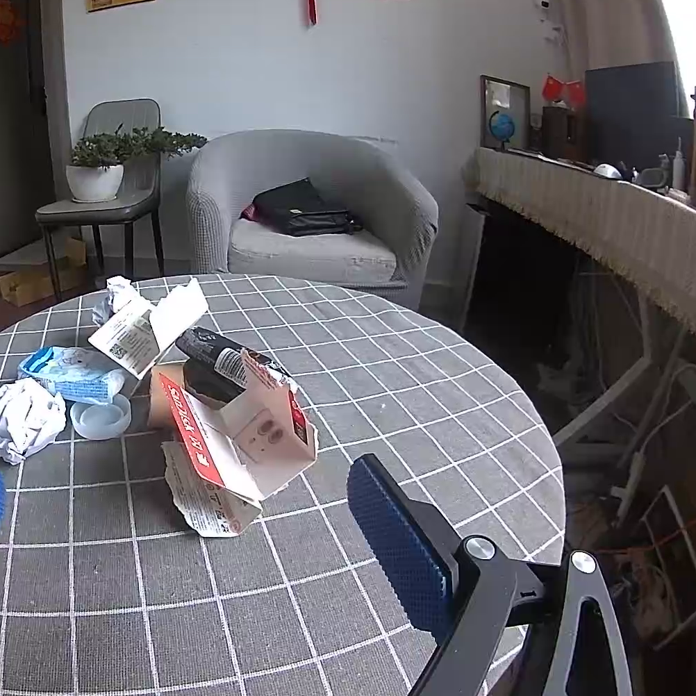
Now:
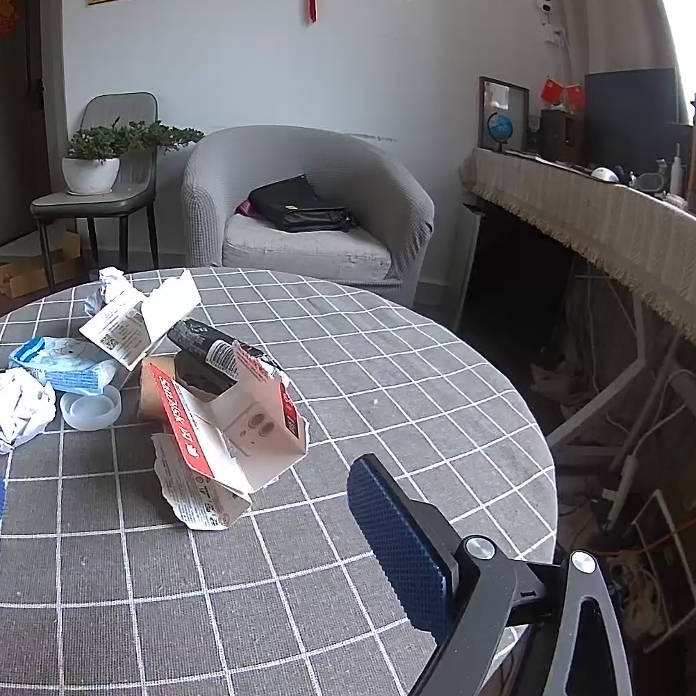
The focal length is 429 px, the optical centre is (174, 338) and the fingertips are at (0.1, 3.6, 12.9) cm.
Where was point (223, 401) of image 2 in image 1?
[232, 409]
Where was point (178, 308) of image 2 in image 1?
[186, 317]
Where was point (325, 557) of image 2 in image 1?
[335, 562]
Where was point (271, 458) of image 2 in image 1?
[280, 465]
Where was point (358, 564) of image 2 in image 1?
[367, 568]
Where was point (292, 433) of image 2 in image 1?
[301, 440]
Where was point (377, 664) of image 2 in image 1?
[388, 667]
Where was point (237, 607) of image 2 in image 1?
[248, 613]
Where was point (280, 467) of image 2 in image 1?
[289, 474]
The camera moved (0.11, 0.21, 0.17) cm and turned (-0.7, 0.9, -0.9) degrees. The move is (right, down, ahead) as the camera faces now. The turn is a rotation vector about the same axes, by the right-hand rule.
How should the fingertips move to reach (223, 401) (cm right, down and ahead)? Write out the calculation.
In image 1: (232, 409)
Lens distortion: small
Without the rotation = (232, 409) rotated by (0.7, -0.9, 0.9) degrees = (224, 404)
Shift in y = 404 - 401 = 3 px, too small to triangulate
Estimated depth ≈ 24.2 cm
Right of the camera = (x - centre x) × depth / focal length = (223 - 174) × 24.2 / 429 = 2.8 cm
Down from the camera = (y - centre y) × depth / focal length = (401 - 338) × 24.2 / 429 = 3.6 cm
From the fingertips = (right, down, depth) - fingertips = (2.8, 3.6, 24.2) - (0.1, 3.6, 12.9) = (2.7, 0.0, 11.3) cm
Between the fingers? no
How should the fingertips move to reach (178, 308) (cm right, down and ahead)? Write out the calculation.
In image 1: (186, 317)
Lens distortion: small
Without the rotation = (186, 317) rotated by (0.7, -0.9, 0.9) degrees = (180, 312)
Shift in y = 312 - 308 = 4 px, too small to triangulate
Estimated depth ≈ 28.9 cm
Right of the camera = (x - centre x) × depth / focal length = (178 - 174) × 28.9 / 429 = 0.3 cm
Down from the camera = (y - centre y) × depth / focal length = (308 - 338) × 28.9 / 429 = -2.0 cm
From the fingertips = (right, down, depth) - fingertips = (0.3, -2.0, 28.9) - (0.1, 3.6, 12.9) = (0.2, -5.6, 16.0) cm
Between the fingers? no
